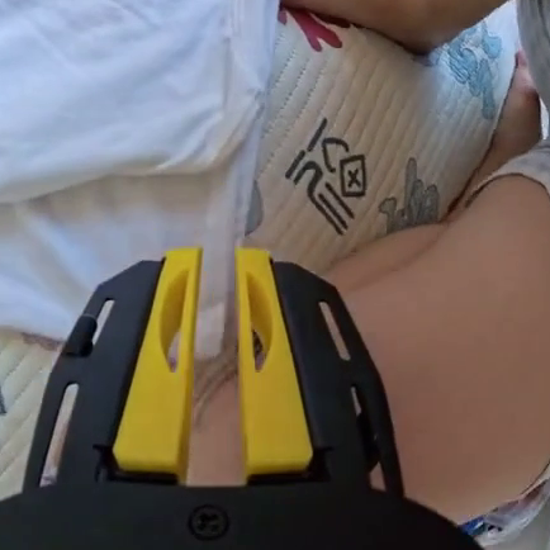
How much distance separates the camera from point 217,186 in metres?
0.212

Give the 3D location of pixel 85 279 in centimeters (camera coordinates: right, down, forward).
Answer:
(-11.1, 0.4, 18.9)

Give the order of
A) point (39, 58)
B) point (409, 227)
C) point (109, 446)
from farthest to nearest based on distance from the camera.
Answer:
point (409, 227)
point (39, 58)
point (109, 446)

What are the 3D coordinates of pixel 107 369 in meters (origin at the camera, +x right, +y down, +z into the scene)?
(-0.038, 0.022, 0.074)

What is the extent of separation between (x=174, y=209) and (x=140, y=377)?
147 millimetres

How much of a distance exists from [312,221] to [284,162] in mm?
46

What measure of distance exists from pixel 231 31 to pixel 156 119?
0.269ft

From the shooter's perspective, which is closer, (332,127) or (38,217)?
(38,217)

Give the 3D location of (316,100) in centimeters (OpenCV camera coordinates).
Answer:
(3.2, -12.2, 23.4)

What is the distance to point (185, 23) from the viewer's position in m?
0.186

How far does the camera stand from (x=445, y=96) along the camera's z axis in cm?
28.8

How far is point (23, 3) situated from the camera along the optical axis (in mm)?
138

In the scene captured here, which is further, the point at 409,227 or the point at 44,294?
the point at 409,227

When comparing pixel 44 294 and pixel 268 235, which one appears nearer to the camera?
pixel 44 294

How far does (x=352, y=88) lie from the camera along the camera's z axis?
0.245 m

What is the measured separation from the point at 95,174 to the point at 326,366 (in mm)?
171

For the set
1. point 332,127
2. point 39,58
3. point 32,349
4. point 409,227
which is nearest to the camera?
point 39,58

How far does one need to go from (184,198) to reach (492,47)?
37.5cm

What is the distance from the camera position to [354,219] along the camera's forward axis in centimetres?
26.5

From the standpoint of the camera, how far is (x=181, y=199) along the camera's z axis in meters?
0.205

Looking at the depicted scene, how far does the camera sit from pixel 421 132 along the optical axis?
28.0cm

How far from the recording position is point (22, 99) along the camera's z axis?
154 mm

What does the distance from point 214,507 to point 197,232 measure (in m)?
0.177
